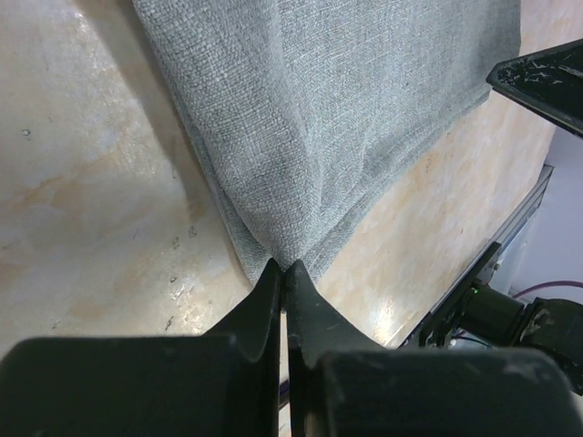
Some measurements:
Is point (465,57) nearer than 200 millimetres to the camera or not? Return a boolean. False
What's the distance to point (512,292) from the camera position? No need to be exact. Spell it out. Eight hundred four millimetres
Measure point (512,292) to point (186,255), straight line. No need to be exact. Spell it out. Eight hundred thirty-three millimetres
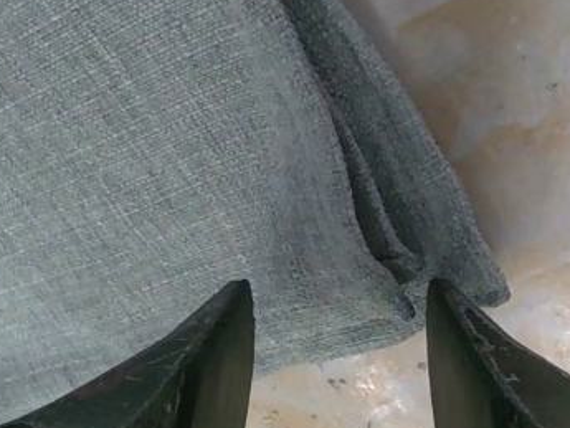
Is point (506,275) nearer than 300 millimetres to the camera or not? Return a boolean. True
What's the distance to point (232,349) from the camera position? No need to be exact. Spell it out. One hundred fourteen millimetres
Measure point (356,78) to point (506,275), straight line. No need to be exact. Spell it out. Fifty-five millimetres
